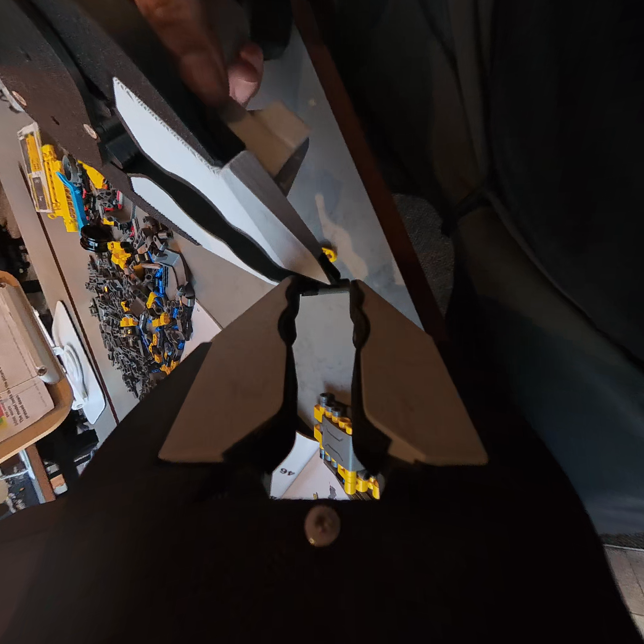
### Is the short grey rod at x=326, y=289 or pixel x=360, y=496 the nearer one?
the short grey rod at x=326, y=289

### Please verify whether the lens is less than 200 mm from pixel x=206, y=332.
no

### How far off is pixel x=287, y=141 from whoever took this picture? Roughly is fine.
130 mm

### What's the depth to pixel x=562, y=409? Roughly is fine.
200 mm

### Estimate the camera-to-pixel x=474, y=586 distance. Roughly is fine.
45 mm

